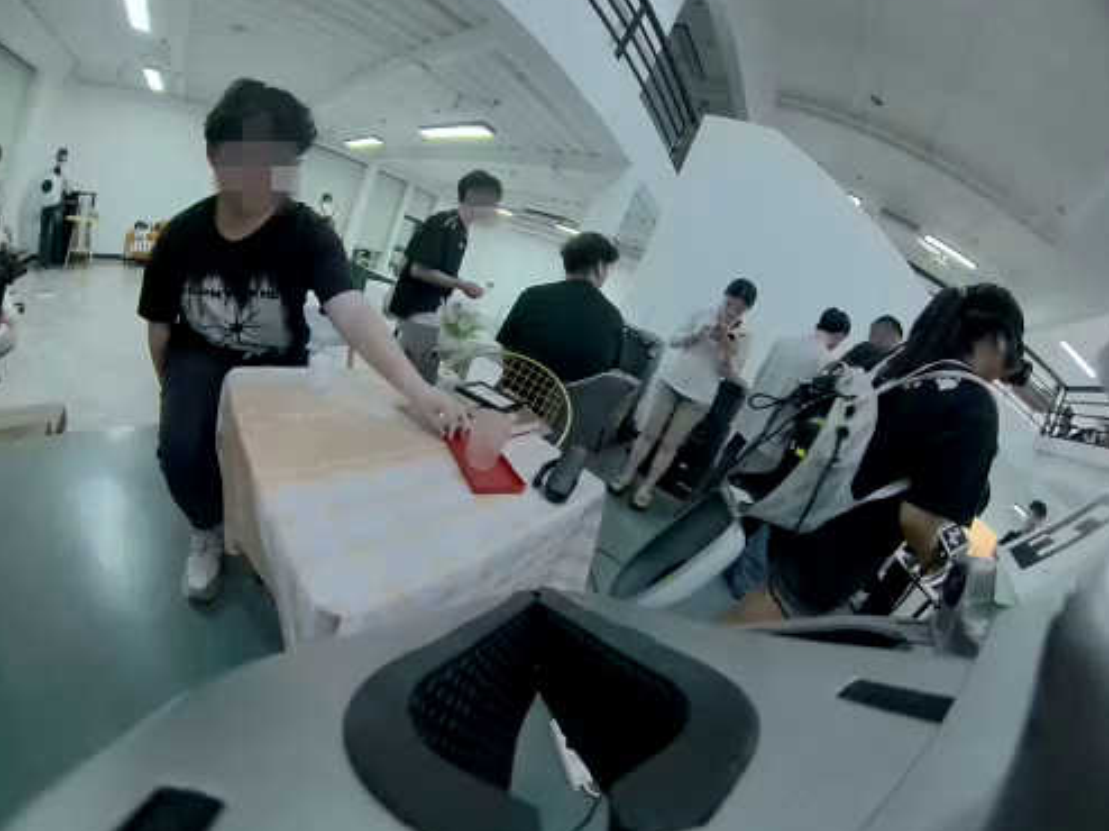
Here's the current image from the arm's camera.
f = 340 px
Is the black shirt at 562,324 small enough across to fit a 30cm opening? (Y/N)
N
How far into the scene is the cup at 492,430, counting from the camera (cm)?
60.7cm
Using depth, how far is the black shirt at 562,324 from the cup at 492,430 (cm)?
82.4cm
